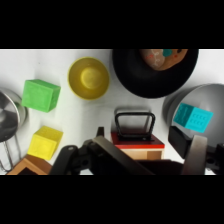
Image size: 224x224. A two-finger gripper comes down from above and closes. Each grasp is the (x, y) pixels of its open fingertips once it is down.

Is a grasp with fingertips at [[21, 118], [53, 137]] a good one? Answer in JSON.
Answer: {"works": false, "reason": "finger_hits_object"}

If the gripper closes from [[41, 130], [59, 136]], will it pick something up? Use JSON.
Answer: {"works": false, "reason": "too_narrow"}

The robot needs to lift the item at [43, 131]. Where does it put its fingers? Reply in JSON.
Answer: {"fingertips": [[32, 134], [62, 148]]}

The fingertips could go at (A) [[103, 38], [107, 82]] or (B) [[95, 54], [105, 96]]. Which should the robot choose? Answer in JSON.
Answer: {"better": "B", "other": "finger_hits_object"}

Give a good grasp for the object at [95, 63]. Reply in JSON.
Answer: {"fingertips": [[98, 55], [102, 99]]}

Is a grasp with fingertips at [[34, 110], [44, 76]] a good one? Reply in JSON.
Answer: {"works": true}

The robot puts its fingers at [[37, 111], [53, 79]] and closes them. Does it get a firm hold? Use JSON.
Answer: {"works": true}

